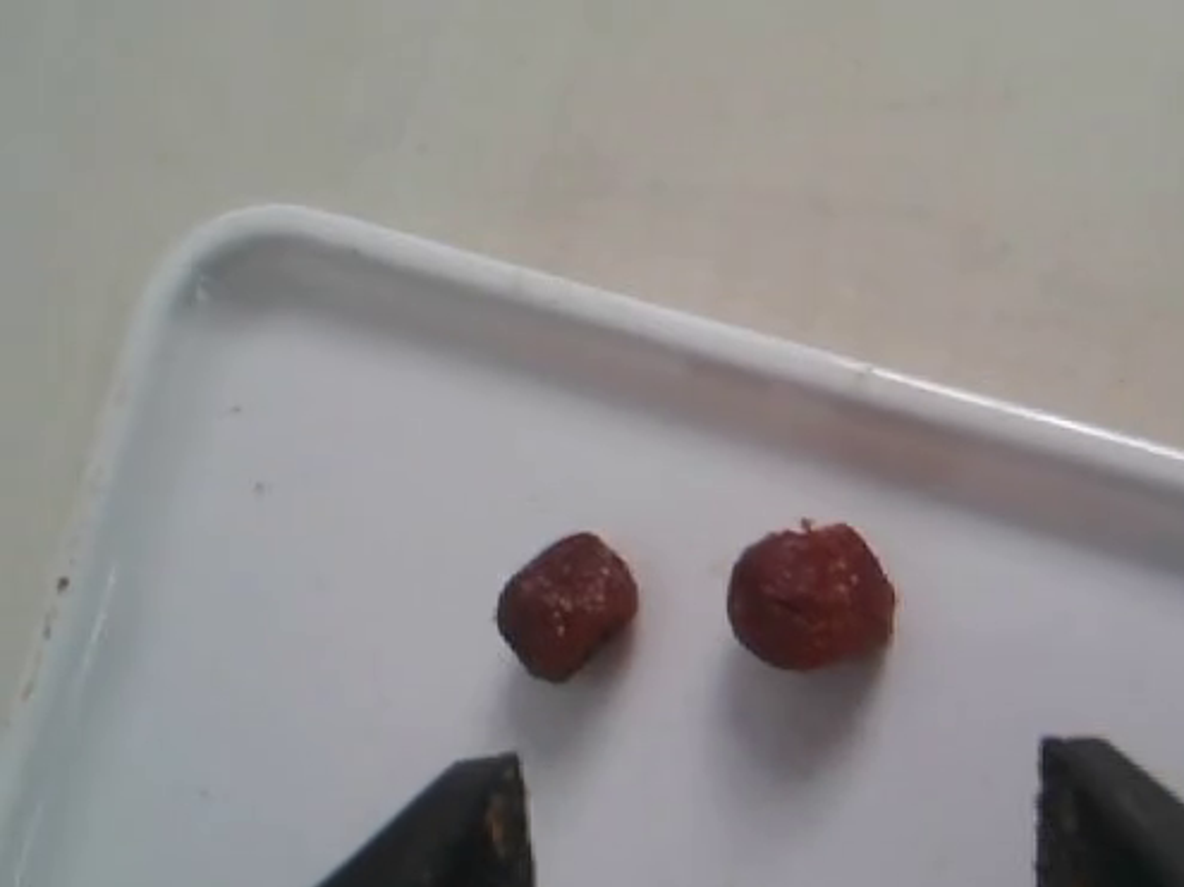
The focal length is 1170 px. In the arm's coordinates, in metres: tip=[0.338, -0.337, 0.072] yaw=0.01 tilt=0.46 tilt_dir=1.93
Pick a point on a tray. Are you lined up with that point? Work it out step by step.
Tray: pixel (359, 417)
Spot straight below the gripper: (856, 735)
Gap right in the picture ≈ -0.098 m
Gap up in the picture ≈ 0.061 m
Picture right, in the arm's axes = (cos(yaw), sin(yaw)) = (cos(0.01), sin(0.01)) = (1.000, 0.010)
Picture up, in the arm's axes = (-sin(yaw), cos(yaw)) = (-0.010, 1.000)
Move = gap right × picture right + gap up × picture up = -0.098 × (1.000, 0.010) + 0.061 × (-0.010, 1.000) = (-0.099, 0.060) m
Target = tip + move = (0.338, -0.337) + (-0.099, 0.060) = (0.239, -0.277) m
Length of the move = √((-0.099)² + 0.060²) = 0.116 m
Lined up (within 0.02 m)? 0.116 ≥ 0.02, so no
